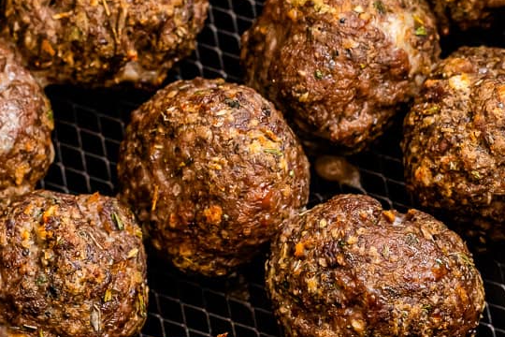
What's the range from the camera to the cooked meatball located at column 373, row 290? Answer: 46.4 cm
